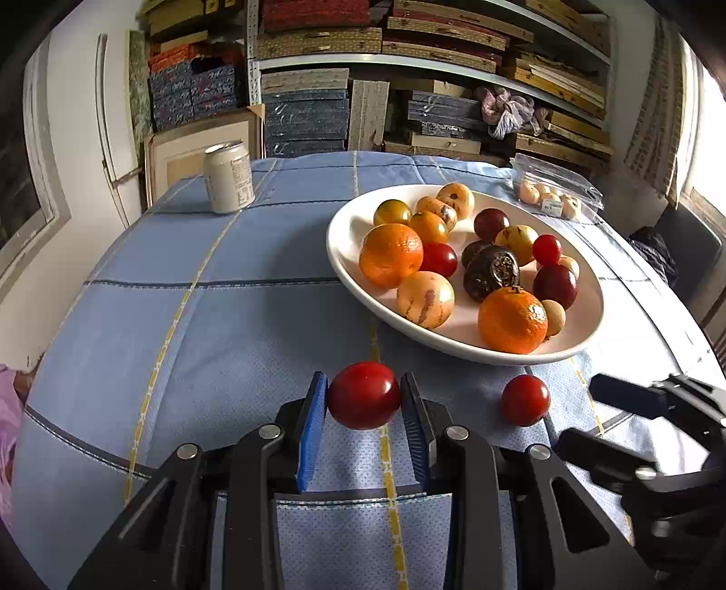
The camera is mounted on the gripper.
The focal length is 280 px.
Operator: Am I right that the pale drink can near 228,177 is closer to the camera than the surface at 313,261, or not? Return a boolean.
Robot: False
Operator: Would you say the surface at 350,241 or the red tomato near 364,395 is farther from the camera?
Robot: The surface at 350,241.
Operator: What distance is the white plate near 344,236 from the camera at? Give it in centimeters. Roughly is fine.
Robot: 23 cm.
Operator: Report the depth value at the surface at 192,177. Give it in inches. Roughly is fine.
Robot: 17 in.
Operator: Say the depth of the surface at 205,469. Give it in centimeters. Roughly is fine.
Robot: 6 cm.
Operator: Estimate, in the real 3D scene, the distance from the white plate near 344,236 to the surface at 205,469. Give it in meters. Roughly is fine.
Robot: 0.20 m.
